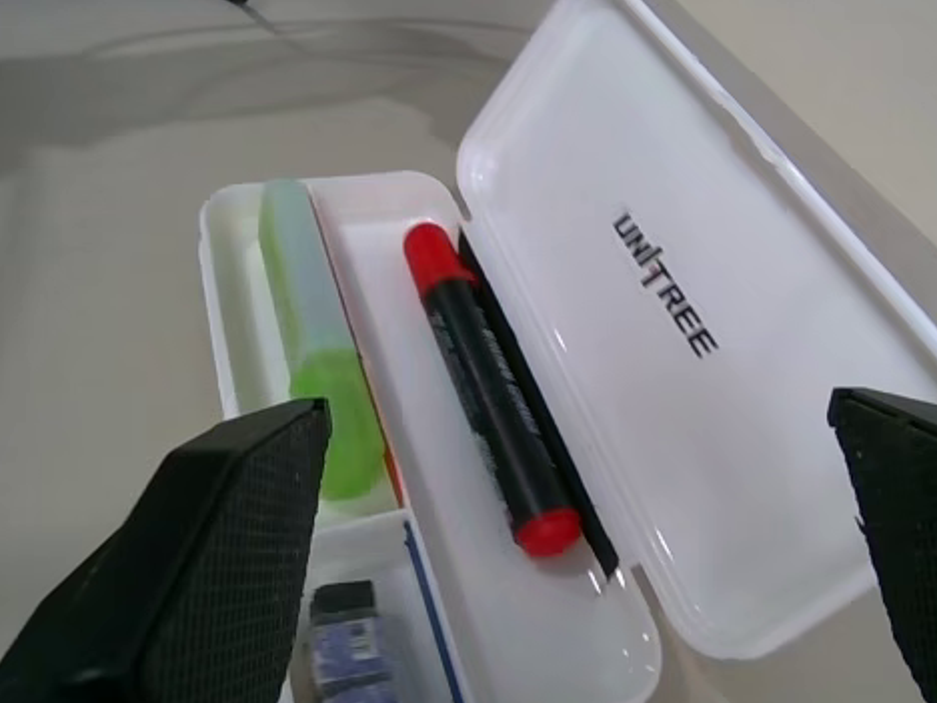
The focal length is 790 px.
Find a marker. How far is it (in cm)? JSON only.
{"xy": [541, 515], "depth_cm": 21.4}
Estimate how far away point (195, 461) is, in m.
0.073
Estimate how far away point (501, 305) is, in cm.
26.8
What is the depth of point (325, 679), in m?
0.178
